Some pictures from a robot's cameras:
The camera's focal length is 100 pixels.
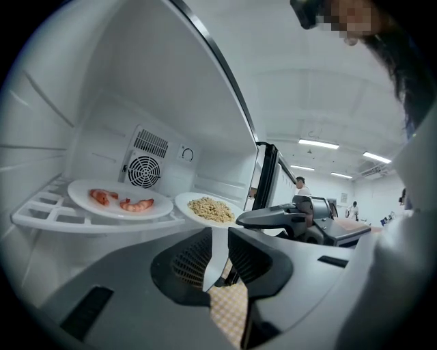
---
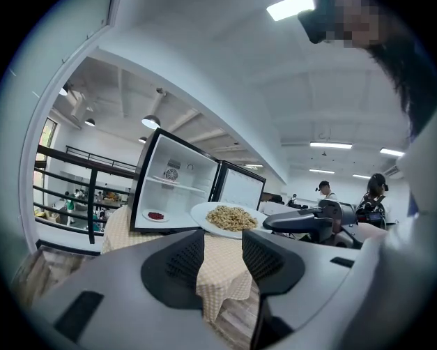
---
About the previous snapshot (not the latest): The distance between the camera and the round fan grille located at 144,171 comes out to 21.7 centimetres.
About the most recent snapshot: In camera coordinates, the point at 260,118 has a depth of 256.4 centimetres.
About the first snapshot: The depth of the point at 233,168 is 30.7 centimetres.
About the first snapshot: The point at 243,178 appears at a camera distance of 28.8 centimetres.
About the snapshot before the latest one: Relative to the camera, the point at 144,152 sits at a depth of 21.4 centimetres.
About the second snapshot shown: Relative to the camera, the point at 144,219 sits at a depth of 43.6 centimetres.
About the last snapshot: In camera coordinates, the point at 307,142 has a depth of 319.7 centimetres.
